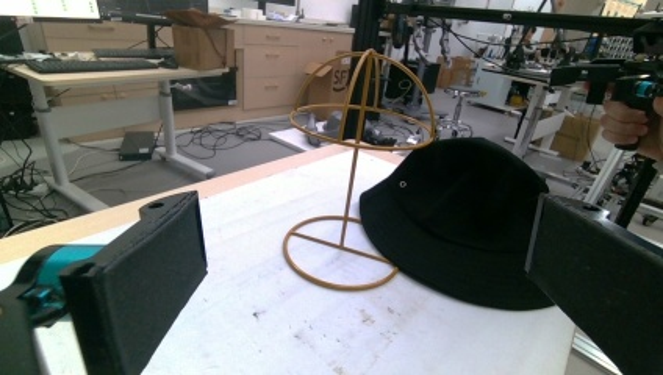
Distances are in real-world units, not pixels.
1. How far would I have to move to get from the spot at x=598, y=292 to the spot at x=258, y=53 in a straight line?
The distance from the spot at x=598, y=292 to the spot at x=258, y=53 is 322 centimeters.
2. Please report the distance between the lens and the spot at x=258, y=53.
The spot at x=258, y=53 lies at roughly 298 centimeters from the camera.
3. Distance between the spot at x=383, y=275 and the spot at x=110, y=225 please
The spot at x=110, y=225 lies at a distance from the spot at x=383, y=275 of about 37 centimeters.
4. Please identify which of the spot at x=383, y=275 and the spot at x=308, y=35 is nearest the camera.
Of the spot at x=383, y=275 and the spot at x=308, y=35, the shallower in depth is the spot at x=383, y=275.
5. Could you check which is nearer to the camera, the spot at x=110, y=225 or the spot at x=102, y=38?
Of the spot at x=110, y=225 and the spot at x=102, y=38, the lower depth value goes to the spot at x=110, y=225.
6. How far back from the lens is the spot at x=598, y=292?
Looking through the camera, the spot at x=598, y=292 is about 7 centimeters away.
7. How far is the spot at x=146, y=177 from me, looking through this camera?
Along the camera's viewing axis, the spot at x=146, y=177 is 193 centimeters out.
8. Next, the distance between the spot at x=308, y=35 and the spot at x=102, y=38.
The spot at x=308, y=35 and the spot at x=102, y=38 are 173 centimeters apart.
